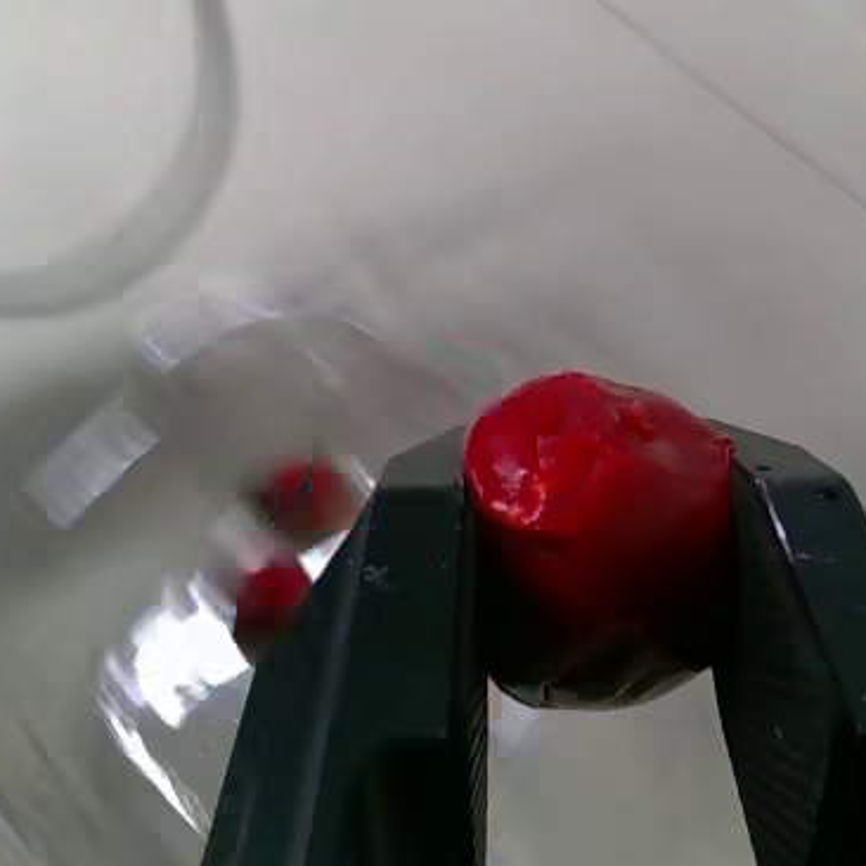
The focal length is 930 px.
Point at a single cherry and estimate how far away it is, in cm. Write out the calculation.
Position in the image: (597, 519)
Edges: (600, 379), (600, 706)
Apparent size = 706 − 379 = 327 px
Actual size ≈ 2.8 cm
Depth = focal length × actual size ÷ apparent size = 930 × 2.8 ÷ 327 = 8.0 cm
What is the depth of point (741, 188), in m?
0.379
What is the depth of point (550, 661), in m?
0.076
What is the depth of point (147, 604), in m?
0.309
